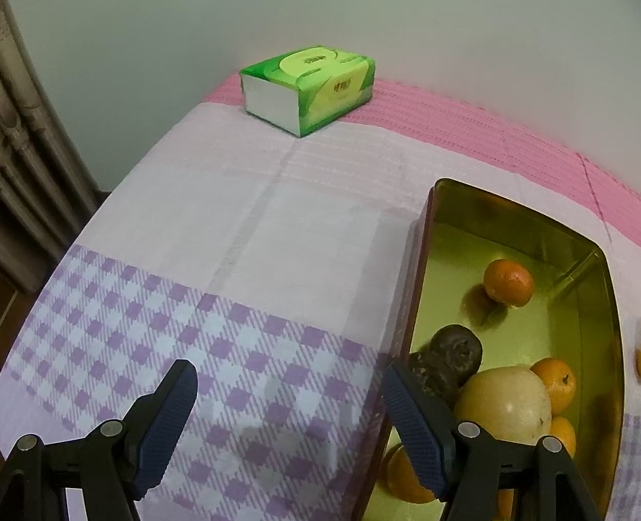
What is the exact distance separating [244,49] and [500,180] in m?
0.420

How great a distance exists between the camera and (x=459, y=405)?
0.148m

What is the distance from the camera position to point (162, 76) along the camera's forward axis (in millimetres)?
486

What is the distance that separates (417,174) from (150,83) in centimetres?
55.7

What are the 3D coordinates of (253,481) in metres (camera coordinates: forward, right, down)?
(0.144, -0.035, 0.125)

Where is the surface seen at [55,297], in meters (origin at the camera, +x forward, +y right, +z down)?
(0.200, -0.226, 0.028)

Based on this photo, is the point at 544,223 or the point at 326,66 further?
the point at 326,66

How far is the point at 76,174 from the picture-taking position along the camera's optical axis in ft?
2.540

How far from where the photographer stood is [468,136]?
13.55 inches

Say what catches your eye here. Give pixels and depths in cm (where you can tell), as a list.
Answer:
- counter (236,252): 23.1 cm
- gold tin (596,324)

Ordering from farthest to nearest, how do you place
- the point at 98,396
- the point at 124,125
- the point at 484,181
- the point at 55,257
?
1. the point at 55,257
2. the point at 124,125
3. the point at 484,181
4. the point at 98,396

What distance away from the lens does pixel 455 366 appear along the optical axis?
16.5 centimetres

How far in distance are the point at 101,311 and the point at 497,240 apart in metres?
0.330

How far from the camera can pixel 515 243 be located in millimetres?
239

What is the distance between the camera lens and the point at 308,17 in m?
0.357

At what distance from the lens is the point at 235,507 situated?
0.440ft

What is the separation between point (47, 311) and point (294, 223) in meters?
0.229

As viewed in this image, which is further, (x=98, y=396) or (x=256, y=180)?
(x=256, y=180)
